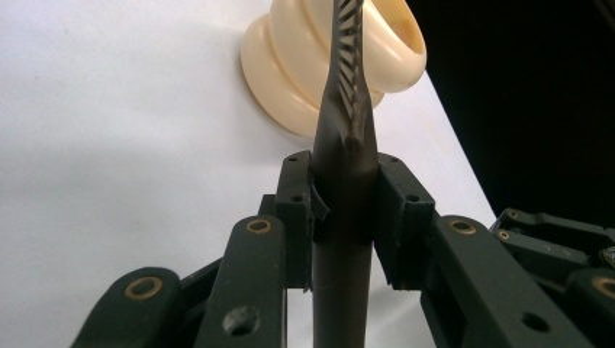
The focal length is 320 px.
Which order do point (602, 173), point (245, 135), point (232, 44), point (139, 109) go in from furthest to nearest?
point (602, 173)
point (232, 44)
point (245, 135)
point (139, 109)

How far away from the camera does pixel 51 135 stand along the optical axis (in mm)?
128

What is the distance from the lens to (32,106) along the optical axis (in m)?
0.127

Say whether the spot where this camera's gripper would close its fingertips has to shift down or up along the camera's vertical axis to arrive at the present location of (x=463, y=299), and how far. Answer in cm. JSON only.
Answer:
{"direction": "down", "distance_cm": 2.1}

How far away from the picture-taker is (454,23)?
1156 millimetres

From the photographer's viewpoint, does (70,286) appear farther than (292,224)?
Yes

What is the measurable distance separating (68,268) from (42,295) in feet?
0.035

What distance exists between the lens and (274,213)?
0.080 metres

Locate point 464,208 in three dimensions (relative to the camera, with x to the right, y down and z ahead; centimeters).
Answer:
(22.1, 4.8, 44.1)

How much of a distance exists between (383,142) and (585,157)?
96.8 centimetres

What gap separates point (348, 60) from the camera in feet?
0.285

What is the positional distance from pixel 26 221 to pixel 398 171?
131 mm

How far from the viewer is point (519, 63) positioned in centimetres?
104.2

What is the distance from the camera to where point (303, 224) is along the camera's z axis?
0.080 metres

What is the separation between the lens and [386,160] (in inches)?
3.95

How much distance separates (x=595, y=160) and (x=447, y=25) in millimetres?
662

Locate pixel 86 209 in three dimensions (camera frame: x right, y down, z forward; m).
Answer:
(-0.090, 0.014, 0.126)

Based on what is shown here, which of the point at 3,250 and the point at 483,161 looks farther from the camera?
the point at 483,161

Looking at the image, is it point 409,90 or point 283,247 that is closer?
point 283,247

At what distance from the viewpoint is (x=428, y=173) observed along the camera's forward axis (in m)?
0.401

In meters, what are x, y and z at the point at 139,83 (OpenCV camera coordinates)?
(-0.089, -0.048, 0.166)

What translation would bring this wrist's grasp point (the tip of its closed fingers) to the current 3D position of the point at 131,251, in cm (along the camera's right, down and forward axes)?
(-8.4, 3.1, 2.1)

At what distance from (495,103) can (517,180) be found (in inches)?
10.96

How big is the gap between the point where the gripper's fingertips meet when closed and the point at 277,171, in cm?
10.4

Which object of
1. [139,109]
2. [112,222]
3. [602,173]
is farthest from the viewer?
[602,173]

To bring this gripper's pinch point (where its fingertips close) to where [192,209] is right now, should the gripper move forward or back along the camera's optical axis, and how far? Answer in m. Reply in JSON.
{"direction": "forward", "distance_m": 0.047}

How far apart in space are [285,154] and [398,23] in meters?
0.128
